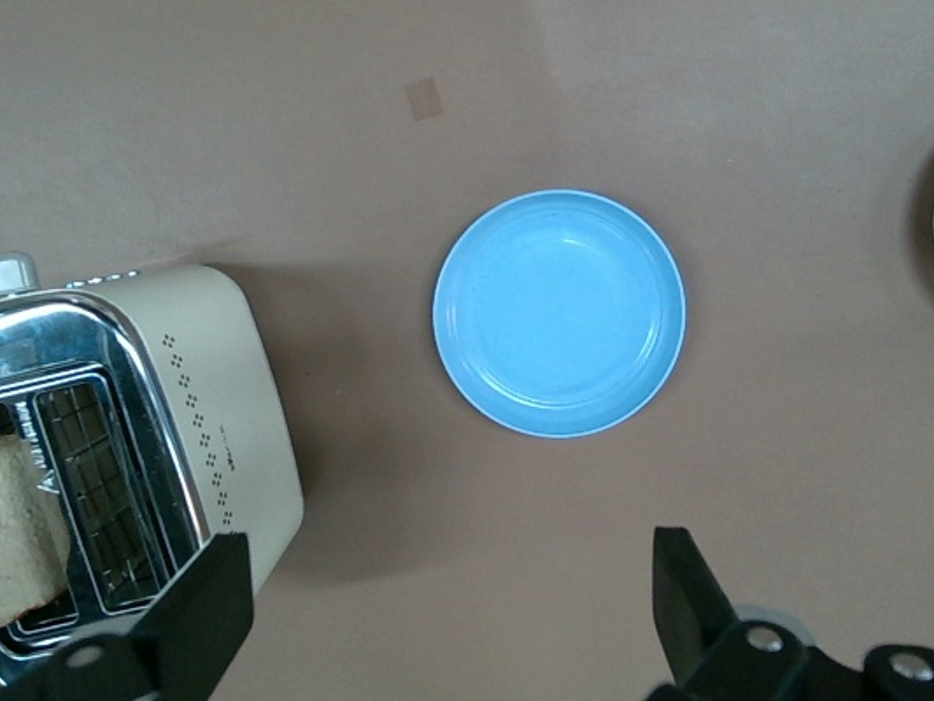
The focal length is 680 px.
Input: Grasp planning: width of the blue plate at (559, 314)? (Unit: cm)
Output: 20.0 cm.
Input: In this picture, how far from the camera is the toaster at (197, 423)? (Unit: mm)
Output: 416 mm.
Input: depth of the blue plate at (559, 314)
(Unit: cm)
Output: 54.9 cm.
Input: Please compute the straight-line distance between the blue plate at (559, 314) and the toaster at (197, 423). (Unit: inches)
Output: 10.9 in.
